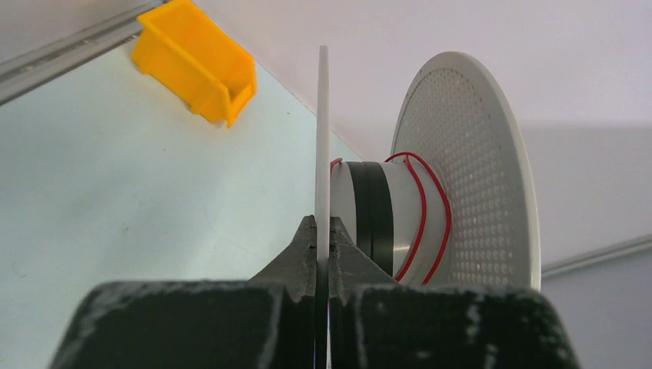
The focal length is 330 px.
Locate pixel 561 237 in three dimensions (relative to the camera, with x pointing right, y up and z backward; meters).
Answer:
(0.636, -0.143, -0.893)

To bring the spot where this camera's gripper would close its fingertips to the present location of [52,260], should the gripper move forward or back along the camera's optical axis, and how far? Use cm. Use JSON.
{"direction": "forward", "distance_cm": 16.3}

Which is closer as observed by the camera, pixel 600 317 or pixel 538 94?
pixel 538 94

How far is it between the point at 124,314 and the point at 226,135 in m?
0.537

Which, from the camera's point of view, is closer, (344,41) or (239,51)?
(239,51)

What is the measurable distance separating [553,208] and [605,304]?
0.281 meters

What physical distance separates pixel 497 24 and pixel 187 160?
0.579m

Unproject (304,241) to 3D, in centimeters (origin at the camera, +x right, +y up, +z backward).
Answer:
(-0.8, -1.9, -11.2)

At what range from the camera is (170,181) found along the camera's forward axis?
43.4 centimetres

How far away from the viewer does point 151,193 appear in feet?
1.341

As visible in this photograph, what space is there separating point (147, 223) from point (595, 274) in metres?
1.093

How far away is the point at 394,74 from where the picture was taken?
687mm

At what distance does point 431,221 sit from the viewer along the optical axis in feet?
0.504

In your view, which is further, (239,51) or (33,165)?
(239,51)

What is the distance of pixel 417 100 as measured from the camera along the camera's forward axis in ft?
0.648

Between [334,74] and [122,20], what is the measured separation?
39.3 cm

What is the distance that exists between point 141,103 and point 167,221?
17.8 cm

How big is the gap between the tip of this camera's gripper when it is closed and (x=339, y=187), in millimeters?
29

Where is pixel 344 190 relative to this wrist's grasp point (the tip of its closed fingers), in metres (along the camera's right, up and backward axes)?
(0.009, 0.016, -0.017)

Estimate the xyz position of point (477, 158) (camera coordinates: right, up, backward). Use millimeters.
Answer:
(58, 10, -130)

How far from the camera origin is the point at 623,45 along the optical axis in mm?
577

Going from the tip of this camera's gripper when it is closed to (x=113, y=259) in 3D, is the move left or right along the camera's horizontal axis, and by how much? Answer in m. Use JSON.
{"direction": "left", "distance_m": 0.226}

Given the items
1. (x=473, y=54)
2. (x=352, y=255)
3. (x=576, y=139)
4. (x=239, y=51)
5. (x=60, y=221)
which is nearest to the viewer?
(x=352, y=255)

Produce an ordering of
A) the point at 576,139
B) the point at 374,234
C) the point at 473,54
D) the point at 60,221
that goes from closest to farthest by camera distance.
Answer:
the point at 374,234 → the point at 60,221 → the point at 473,54 → the point at 576,139

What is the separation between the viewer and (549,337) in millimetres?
31

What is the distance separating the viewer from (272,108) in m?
0.662

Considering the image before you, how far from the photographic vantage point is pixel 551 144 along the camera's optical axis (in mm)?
724
